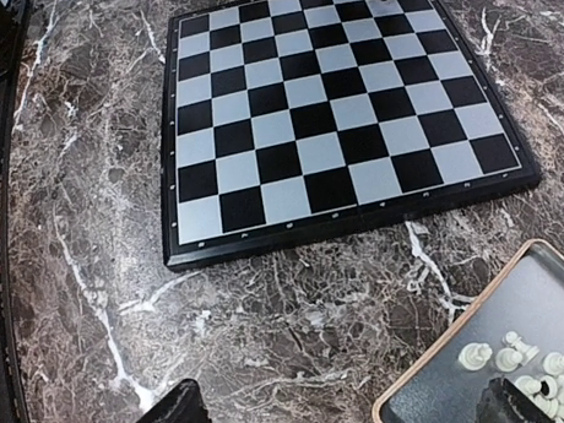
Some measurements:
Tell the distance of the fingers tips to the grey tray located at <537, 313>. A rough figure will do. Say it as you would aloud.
twenty-two centimetres
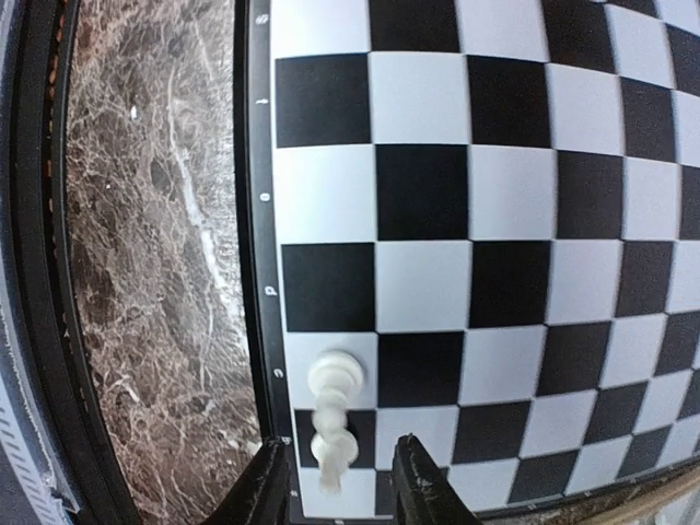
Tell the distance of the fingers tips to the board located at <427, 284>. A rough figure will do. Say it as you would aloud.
six centimetres
